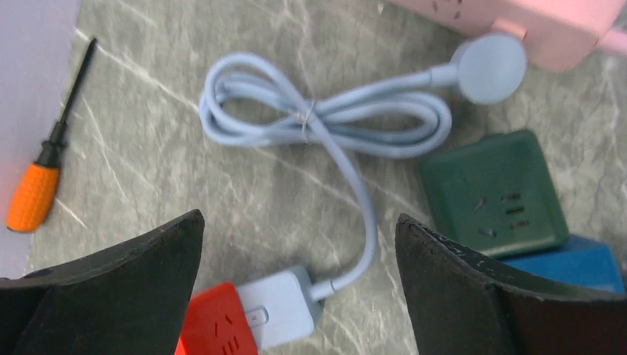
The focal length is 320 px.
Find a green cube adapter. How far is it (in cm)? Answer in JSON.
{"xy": [492, 201], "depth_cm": 15.3}
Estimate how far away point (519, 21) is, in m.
0.162
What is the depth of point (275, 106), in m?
0.228
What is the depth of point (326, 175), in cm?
23.2
